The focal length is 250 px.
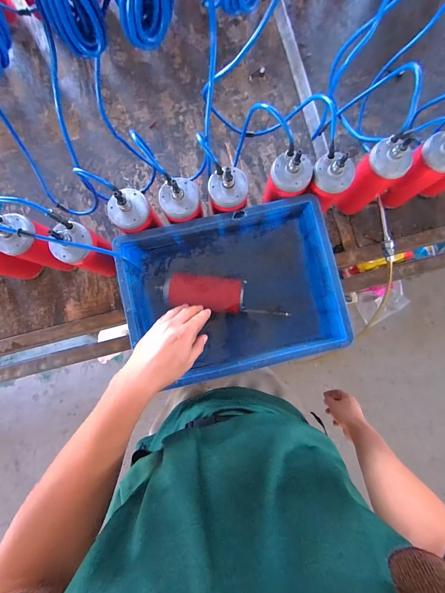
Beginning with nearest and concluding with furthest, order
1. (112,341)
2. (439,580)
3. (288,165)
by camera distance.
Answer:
1. (439,580)
2. (288,165)
3. (112,341)

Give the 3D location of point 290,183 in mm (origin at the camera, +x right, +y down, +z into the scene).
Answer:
(122, -202, 450)

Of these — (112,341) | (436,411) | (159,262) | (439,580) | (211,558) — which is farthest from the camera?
(436,411)

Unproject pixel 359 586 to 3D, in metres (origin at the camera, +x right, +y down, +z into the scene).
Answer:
(0.090, 0.190, 0.162)

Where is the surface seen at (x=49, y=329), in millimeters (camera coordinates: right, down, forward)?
(-409, 79, 596)

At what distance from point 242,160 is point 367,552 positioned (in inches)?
27.53

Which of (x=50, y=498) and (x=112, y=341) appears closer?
(x=50, y=498)

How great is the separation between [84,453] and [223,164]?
2.114 ft

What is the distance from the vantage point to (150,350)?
0.358 m

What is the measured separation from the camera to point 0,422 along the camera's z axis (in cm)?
127.9

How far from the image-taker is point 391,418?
1279 millimetres

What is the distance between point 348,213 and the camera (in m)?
0.630

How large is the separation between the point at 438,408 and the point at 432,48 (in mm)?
1484

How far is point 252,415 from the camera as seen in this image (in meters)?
0.406

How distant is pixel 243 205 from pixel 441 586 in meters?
0.503

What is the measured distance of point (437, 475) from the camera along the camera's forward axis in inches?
47.73

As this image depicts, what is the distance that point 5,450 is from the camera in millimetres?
1292

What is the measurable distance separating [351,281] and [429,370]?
3.707ft

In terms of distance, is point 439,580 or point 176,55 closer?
point 439,580

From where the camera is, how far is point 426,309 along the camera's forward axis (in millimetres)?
1304

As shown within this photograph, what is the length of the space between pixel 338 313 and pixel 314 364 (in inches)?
37.44

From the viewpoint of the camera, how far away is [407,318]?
4.335 feet

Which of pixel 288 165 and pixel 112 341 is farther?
pixel 112 341
